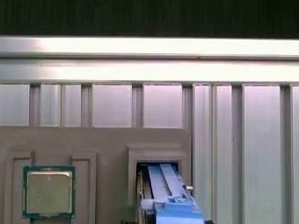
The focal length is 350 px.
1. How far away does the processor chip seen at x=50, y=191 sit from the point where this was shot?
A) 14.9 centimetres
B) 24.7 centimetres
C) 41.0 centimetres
B
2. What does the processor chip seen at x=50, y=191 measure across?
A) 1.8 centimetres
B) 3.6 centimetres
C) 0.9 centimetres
B
